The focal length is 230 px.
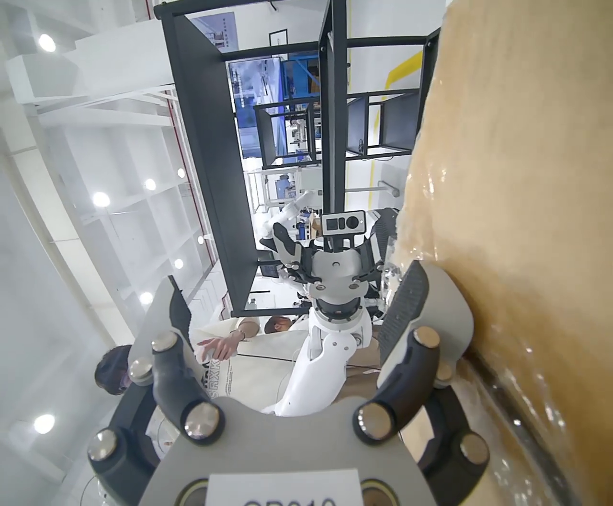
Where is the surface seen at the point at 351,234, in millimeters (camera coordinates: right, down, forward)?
(64, -24, 315)

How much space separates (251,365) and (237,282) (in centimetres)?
35.7

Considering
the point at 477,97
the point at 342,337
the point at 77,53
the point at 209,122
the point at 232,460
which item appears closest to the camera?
the point at 232,460

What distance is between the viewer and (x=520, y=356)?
6.6 centimetres

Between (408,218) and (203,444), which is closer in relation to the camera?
(203,444)

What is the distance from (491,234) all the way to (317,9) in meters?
3.217

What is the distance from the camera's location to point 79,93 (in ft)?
8.662

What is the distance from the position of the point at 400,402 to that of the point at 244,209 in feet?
2.438

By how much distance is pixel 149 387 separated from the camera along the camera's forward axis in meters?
0.071

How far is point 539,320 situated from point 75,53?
4433mm

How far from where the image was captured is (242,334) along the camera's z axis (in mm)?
912

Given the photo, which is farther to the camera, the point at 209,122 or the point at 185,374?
the point at 209,122

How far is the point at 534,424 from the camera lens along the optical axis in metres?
0.061

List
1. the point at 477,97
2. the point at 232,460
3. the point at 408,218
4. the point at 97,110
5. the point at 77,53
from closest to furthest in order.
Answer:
the point at 232,460 < the point at 477,97 < the point at 408,218 < the point at 77,53 < the point at 97,110

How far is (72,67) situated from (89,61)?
26.6 cm

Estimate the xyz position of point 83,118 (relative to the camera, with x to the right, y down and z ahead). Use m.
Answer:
(-3.176, -1.950, 3.052)

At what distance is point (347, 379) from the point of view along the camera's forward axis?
2.458 ft

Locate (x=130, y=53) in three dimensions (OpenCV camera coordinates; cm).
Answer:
(-201.7, -233.1, 244.0)

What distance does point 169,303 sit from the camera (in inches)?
3.75

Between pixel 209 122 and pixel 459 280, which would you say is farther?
pixel 209 122

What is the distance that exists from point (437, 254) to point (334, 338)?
10.76 inches

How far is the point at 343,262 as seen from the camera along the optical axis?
0.271 m

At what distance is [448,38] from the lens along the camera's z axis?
0.083 m
